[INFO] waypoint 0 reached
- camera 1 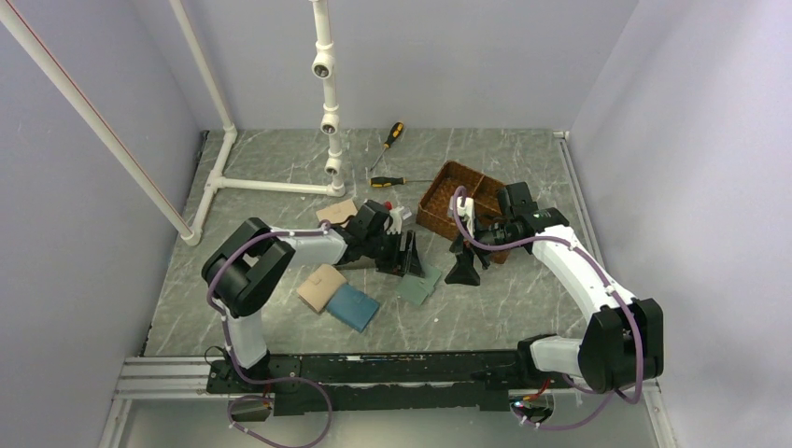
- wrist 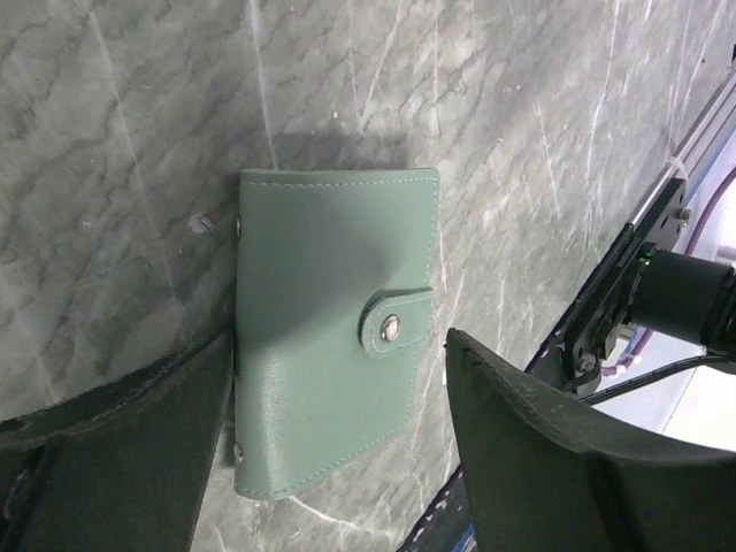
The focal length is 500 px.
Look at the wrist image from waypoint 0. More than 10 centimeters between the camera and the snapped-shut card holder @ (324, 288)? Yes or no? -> yes
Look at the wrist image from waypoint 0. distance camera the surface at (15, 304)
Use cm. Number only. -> 10.9
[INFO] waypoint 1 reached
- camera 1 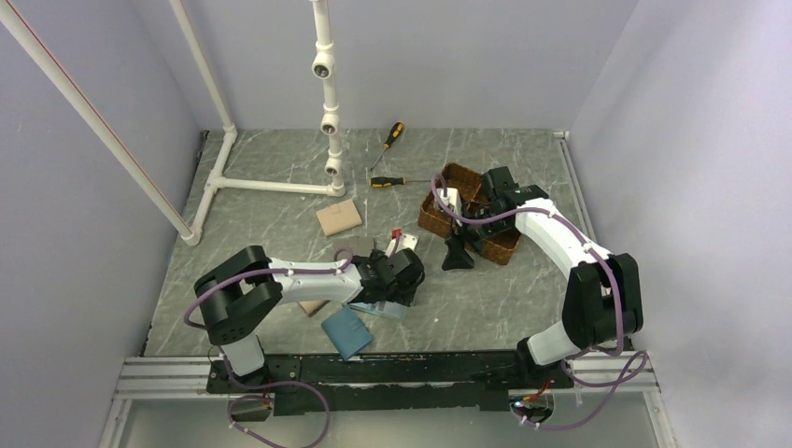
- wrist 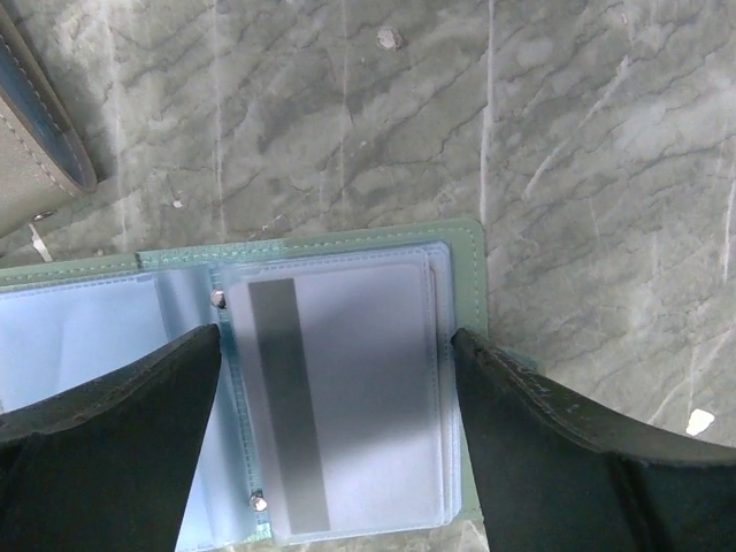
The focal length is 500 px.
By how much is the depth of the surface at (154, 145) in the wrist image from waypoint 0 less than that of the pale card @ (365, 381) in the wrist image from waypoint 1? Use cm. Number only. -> 2.7
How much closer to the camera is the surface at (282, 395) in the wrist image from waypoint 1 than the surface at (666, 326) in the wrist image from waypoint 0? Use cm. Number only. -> 22.4
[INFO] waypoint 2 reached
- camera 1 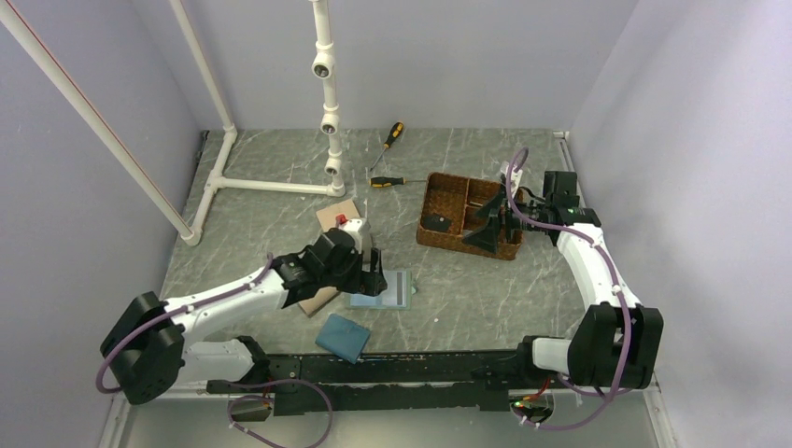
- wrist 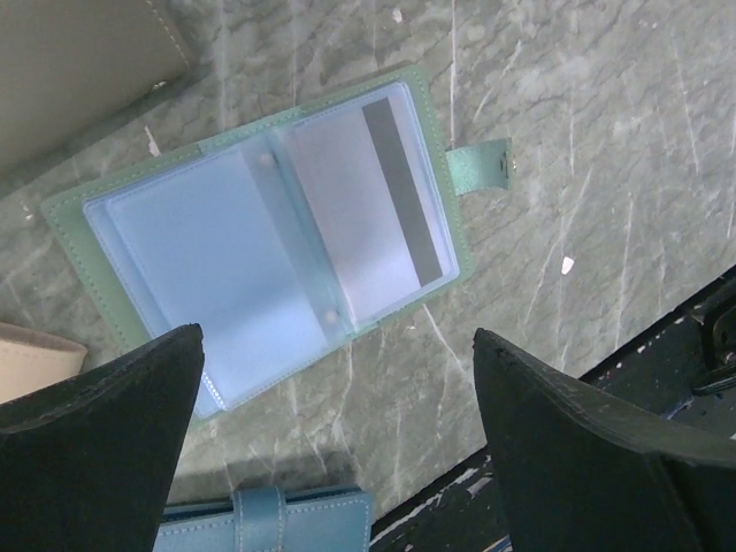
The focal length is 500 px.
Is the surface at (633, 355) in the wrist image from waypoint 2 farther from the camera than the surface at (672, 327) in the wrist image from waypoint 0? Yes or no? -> no
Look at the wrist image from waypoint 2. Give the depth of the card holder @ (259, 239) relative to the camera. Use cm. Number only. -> 19.7
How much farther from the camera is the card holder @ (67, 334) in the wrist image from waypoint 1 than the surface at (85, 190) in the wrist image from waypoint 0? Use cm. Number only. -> 2.6
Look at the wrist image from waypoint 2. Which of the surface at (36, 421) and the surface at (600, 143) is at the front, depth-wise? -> surface at (36, 421)
